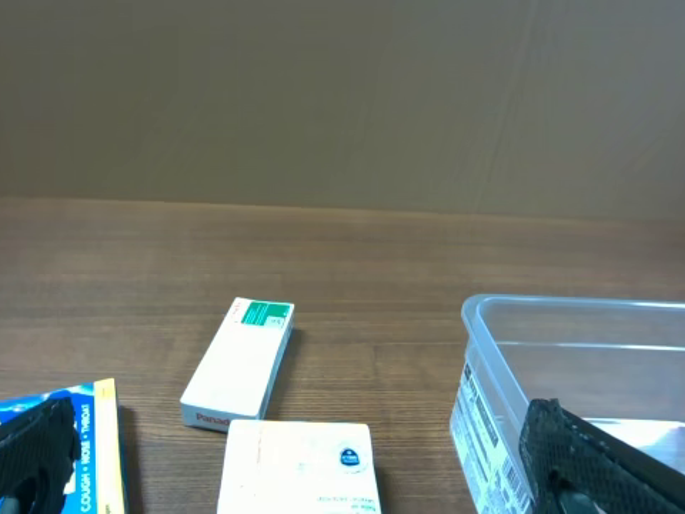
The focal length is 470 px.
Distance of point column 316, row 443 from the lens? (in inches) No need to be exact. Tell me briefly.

The depth of point column 316, row 443 is 10 inches.

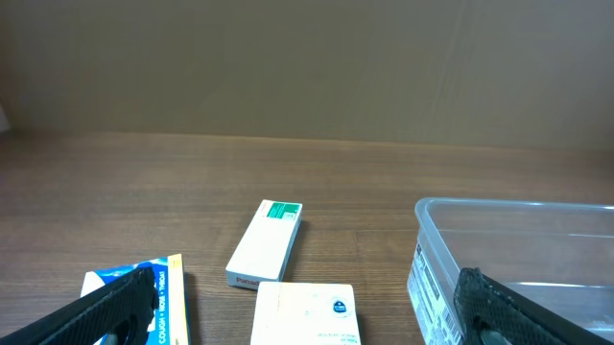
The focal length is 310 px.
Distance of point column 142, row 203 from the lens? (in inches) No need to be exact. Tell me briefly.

The depth of point column 142, row 203 is 16 inches.

